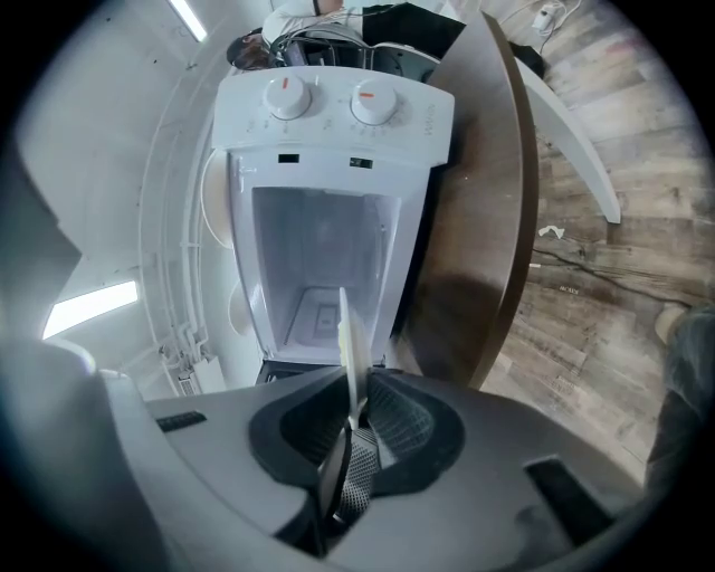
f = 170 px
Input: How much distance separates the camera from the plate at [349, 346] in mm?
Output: 105 millimetres
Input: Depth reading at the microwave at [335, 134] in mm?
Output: 126 millimetres
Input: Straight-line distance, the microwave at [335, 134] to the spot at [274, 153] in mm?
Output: 70 millimetres
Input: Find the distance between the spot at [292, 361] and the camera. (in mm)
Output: 289 millimetres
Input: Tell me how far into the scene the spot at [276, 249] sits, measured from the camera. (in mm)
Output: 267 millimetres
